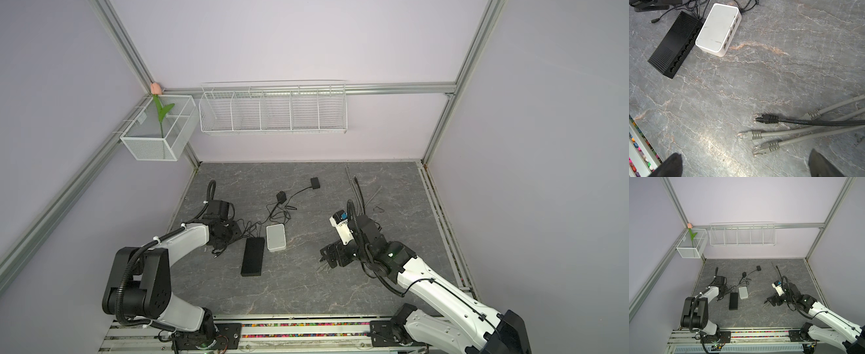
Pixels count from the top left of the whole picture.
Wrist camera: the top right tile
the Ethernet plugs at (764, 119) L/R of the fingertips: Right
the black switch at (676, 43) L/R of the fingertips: Left
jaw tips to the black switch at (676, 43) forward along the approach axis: 26.9 centimeters
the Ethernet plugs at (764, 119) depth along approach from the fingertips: 12.5 centimeters
